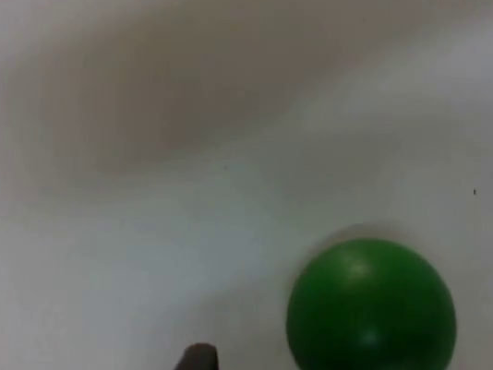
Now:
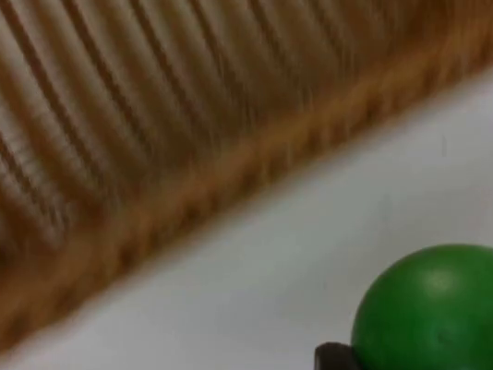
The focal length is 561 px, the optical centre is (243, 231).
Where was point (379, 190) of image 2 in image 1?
out of view
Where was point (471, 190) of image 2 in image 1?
out of view
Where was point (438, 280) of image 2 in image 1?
moved
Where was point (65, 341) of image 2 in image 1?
out of view
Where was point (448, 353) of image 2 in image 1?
moved
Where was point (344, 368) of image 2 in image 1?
on the gripper
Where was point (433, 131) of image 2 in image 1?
out of view
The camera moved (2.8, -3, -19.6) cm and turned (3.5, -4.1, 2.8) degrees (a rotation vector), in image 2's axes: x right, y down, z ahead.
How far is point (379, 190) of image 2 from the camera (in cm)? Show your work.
In image 1: out of view, so can't triangulate
Depth by eye ~ 38.1 cm
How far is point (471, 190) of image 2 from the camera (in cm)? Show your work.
In image 1: out of view, so can't triangulate
Depth by eye ~ 38.1 cm
